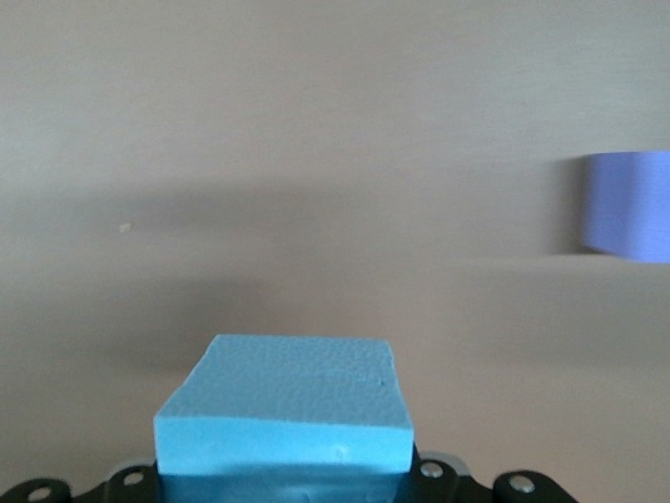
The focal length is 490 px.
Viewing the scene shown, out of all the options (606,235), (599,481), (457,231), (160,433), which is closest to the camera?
(160,433)

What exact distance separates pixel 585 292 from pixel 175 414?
296mm

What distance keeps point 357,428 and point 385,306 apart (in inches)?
8.94

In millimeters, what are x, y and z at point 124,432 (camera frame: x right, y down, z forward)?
(-165, 141, 375)

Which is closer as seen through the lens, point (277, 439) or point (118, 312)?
point (277, 439)

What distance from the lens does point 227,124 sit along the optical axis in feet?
1.065

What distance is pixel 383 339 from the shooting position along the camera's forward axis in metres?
0.345

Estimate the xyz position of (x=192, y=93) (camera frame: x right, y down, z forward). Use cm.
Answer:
(-9.6, -10.6, 32.2)

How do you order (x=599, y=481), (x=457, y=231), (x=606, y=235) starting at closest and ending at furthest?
(x=606, y=235) < (x=457, y=231) < (x=599, y=481)

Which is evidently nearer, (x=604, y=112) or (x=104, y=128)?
(x=604, y=112)

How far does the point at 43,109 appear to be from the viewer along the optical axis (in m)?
0.332

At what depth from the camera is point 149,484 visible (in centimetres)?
11.0

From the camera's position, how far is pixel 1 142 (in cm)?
33.8

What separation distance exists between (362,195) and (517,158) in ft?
0.338

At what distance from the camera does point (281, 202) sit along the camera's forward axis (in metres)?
0.332

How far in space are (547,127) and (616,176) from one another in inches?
2.09

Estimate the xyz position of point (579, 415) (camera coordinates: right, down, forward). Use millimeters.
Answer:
(173, 116, 344)

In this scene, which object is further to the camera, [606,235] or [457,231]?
[457,231]

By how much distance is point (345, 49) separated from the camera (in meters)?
0.310

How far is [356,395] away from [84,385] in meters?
0.317

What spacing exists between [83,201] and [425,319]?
25.7 cm

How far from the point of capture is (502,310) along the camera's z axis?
0.334 m

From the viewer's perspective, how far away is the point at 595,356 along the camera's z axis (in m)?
0.336
